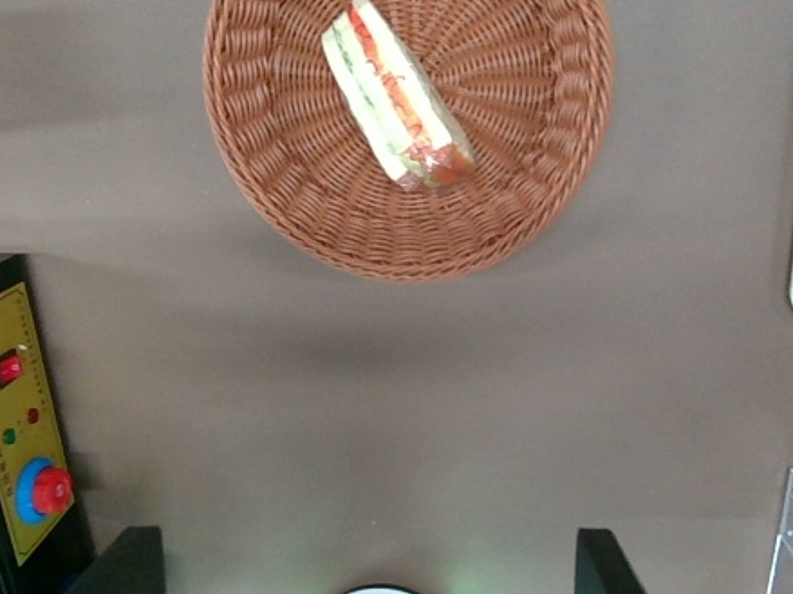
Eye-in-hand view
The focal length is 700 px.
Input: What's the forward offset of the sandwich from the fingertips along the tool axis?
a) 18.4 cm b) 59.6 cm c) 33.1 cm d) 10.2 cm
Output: c
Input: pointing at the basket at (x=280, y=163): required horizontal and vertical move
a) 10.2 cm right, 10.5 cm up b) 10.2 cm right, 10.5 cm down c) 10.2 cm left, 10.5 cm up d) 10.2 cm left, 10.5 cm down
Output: c
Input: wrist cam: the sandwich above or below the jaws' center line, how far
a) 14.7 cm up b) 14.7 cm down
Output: a
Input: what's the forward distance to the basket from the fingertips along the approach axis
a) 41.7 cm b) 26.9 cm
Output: a
